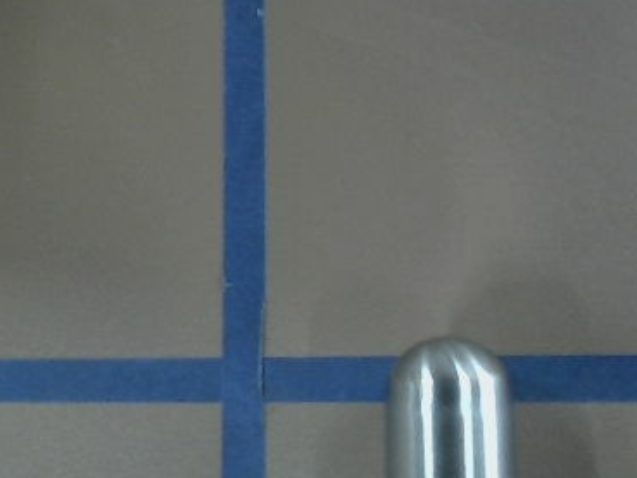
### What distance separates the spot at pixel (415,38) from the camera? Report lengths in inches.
about 7.1 inches

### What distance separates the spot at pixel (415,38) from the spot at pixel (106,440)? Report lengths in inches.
about 4.5 inches

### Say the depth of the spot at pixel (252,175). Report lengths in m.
about 0.186 meters

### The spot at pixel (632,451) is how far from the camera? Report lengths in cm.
about 16.0 centimeters

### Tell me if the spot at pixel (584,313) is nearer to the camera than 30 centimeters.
yes

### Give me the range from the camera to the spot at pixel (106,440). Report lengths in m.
about 0.187 meters

